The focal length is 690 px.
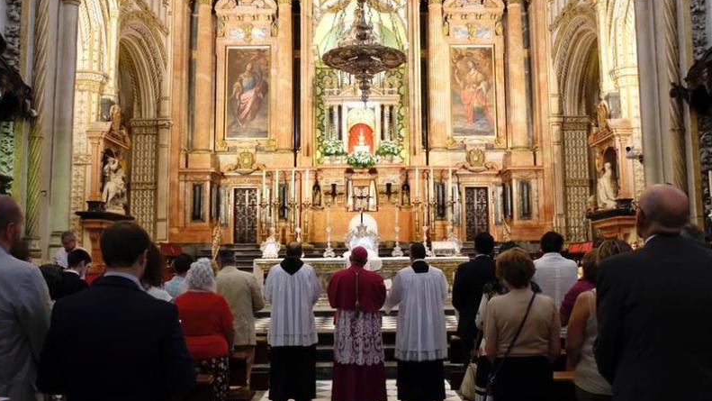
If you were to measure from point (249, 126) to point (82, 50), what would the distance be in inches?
254

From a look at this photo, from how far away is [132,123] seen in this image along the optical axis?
19.7 meters

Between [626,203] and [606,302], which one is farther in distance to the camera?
[626,203]

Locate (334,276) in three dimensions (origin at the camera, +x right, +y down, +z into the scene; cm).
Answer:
(-23, 81, 740)

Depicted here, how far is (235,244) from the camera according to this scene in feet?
65.7

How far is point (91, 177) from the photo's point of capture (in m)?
15.0

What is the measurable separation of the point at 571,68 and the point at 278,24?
8.73 metres

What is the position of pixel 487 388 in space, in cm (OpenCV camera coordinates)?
(82, 117, 433)

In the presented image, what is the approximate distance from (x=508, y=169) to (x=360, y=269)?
13752 millimetres

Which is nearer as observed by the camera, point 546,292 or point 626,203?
point 546,292

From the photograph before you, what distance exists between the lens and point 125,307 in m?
2.67

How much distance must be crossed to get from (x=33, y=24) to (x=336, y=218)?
11.0 meters

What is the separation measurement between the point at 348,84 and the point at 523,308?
17522 mm

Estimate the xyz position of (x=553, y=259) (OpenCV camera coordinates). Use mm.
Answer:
(1744, 518, 6139)

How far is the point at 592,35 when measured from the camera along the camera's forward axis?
58.4ft

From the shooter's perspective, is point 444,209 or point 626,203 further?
point 444,209

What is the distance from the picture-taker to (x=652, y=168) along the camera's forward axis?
1079 cm

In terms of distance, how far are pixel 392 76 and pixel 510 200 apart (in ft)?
17.3

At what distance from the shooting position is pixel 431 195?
767 inches

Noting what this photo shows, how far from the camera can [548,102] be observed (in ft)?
65.0

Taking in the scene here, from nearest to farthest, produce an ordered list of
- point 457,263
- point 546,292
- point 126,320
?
point 126,320, point 546,292, point 457,263

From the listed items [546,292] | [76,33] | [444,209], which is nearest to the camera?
[546,292]

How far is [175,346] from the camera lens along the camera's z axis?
270 cm
